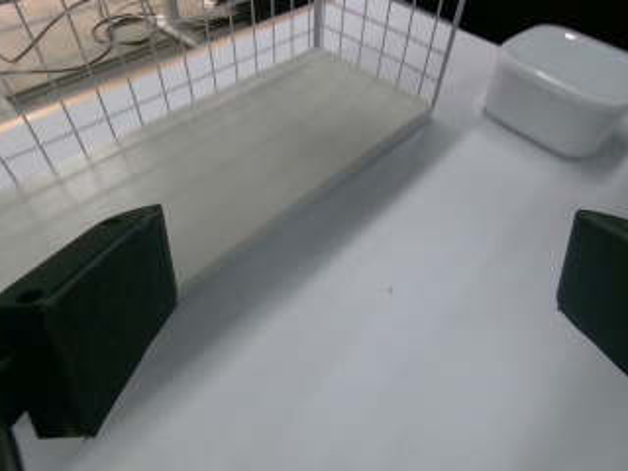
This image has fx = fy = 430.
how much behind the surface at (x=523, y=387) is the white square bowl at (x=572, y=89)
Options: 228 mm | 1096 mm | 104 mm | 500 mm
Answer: 104 mm
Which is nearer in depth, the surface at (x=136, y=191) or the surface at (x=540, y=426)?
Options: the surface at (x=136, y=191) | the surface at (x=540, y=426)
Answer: the surface at (x=540, y=426)
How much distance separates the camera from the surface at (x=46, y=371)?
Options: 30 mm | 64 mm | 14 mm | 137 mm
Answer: 64 mm
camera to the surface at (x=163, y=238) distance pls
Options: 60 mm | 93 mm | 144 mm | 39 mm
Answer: 93 mm
